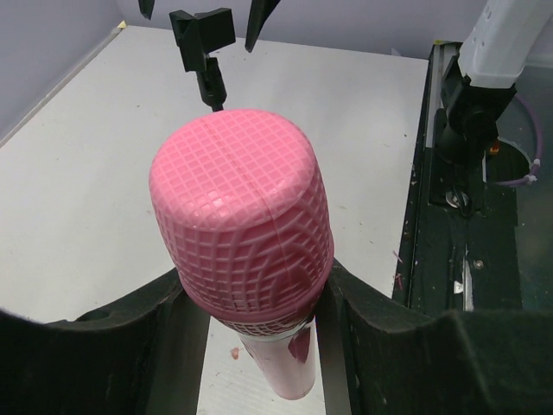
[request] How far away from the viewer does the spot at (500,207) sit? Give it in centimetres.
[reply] 46.2 centimetres
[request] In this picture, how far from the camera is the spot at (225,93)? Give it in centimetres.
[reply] 31.8 centimetres
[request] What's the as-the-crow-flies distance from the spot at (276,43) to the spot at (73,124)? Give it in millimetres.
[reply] 443 millimetres
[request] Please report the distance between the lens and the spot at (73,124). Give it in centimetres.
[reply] 62.7 centimetres
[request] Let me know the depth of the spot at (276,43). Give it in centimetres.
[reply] 73.2 centimetres
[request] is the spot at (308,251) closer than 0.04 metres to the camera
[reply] No
